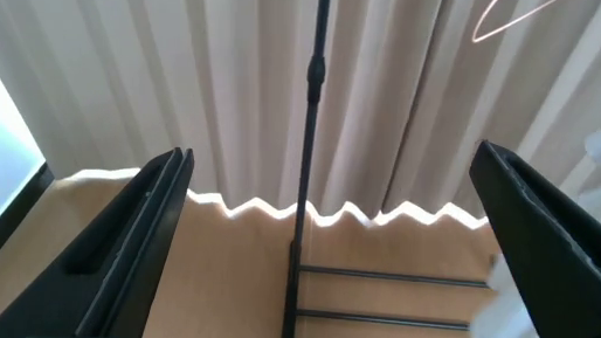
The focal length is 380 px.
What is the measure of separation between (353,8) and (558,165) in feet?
3.023

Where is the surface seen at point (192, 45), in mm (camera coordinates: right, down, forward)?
(-320, -367, 1131)

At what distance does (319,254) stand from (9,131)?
4.116ft

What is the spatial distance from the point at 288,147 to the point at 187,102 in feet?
1.219

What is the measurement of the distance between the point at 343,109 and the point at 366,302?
0.654 m

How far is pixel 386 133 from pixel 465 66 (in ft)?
1.024

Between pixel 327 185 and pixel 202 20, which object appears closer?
pixel 202 20

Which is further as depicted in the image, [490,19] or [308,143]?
[490,19]

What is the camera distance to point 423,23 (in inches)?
40.23

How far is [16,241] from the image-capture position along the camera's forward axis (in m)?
1.419

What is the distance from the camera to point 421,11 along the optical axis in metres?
1.010

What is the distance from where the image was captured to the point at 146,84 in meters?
1.254

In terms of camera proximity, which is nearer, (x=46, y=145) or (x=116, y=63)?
(x=116, y=63)

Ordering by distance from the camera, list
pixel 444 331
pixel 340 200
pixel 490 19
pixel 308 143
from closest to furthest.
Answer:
pixel 308 143 < pixel 490 19 < pixel 444 331 < pixel 340 200

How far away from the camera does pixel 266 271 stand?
1.361 metres

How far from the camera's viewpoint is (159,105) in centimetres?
130.9

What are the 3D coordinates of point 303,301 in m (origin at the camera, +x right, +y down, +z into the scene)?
(0.010, 0.446, 1.281)

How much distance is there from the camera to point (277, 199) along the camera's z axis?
1.528 meters

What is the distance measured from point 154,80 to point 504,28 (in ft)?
3.432

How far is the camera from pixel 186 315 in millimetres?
1240

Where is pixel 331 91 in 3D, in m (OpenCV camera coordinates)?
(0.096, -0.242, 1.192)

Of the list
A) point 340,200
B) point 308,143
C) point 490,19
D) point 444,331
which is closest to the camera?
point 308,143

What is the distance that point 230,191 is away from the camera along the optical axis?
1531mm
